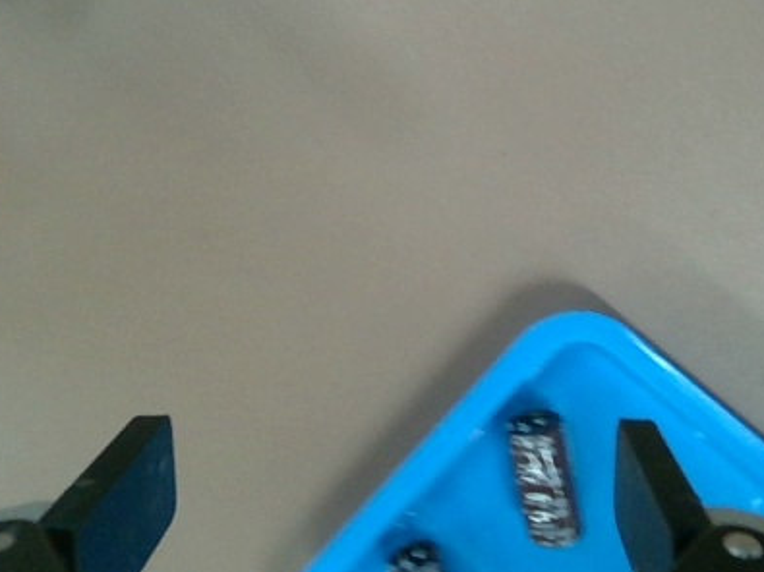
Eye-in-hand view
A grasp on the dark brown electrolytic capacitor at (536, 433) requires a jaw opening of about 2.7 centimeters.
The length of the dark brown electrolytic capacitor at (536, 433) is about 6.5 centimeters.
The dark brown electrolytic capacitor at (536, 433) has a depth from the camera of 36.6 centimeters.
